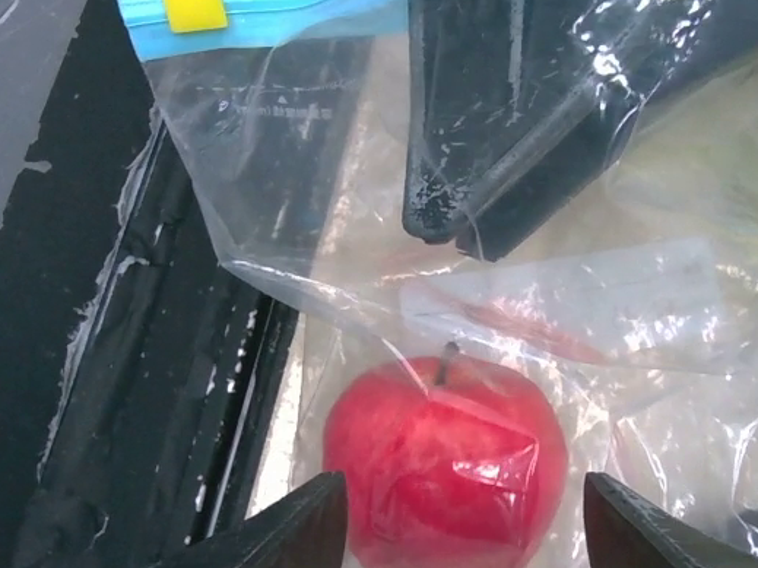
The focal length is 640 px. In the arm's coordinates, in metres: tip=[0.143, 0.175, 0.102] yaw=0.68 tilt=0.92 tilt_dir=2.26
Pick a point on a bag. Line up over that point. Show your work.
Bag: at (503, 180)
Where the gripper would land: (464, 479)
Offset right in the image: about 0.009 m
Offset up in the image: about 0.065 m
Image right, in the arm's axes = (cos(yaw), sin(yaw)) = (cos(0.68), sin(0.68)) = (0.778, 0.629)
Image up, in the arm's axes = (-sin(yaw), cos(yaw)) = (-0.629, 0.778)
Move = offset right * image right + offset up * image up = 0.009 * (0.778, 0.629) + 0.065 * (-0.629, 0.778) = (-0.034, 0.056) m
New position = tip + move = (0.143, 0.175) + (-0.034, 0.056) = (0.109, 0.231) m
Length of the move = sqrt((-0.034)^2 + 0.056^2) = 0.066 m
Lined up to begin with (within 0.02 m)? 0.066 >= 0.02, so no
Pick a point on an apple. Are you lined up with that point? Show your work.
Apple: at (443, 430)
Where the gripper would land: (464, 479)
Offset right in the image: about -0.006 m
Offset up in the image: about 0.012 m
Image right, in the arm's axes = (cos(yaw), sin(yaw)) = (cos(0.68), sin(0.68)) = (0.778, 0.629)
Image up, in the arm's axes = (-sin(yaw), cos(yaw)) = (-0.629, 0.778)
Move = offset right * image right + offset up * image up = -0.006 * (0.778, 0.629) + 0.012 * (-0.629, 0.778) = (-0.012, 0.006) m
New position = tip + move = (0.143, 0.175) + (-0.012, 0.006) = (0.131, 0.181) m
Length of the move = sqrt((-0.012)^2 + 0.006^2) = 0.013 m
Lined up (within 0.02 m)? 0.013 < 0.02, so yes
